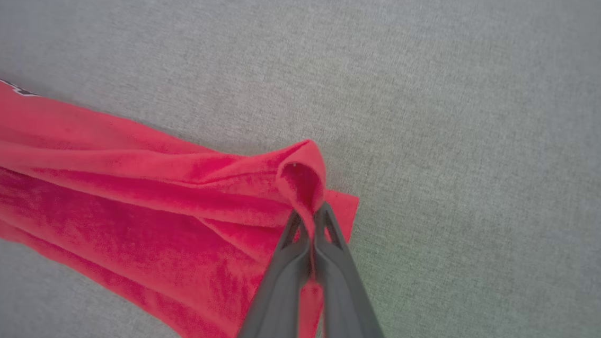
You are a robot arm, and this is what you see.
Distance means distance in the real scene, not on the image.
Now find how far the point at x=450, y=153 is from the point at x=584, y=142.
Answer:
About 0.098 m, straight-line.
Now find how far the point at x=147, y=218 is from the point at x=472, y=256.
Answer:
About 0.203 m, straight-line.
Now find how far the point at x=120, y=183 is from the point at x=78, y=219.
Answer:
About 0.042 m, straight-line.
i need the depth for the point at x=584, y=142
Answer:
0.167 m or so.
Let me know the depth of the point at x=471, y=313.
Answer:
Close to 0.149 m.
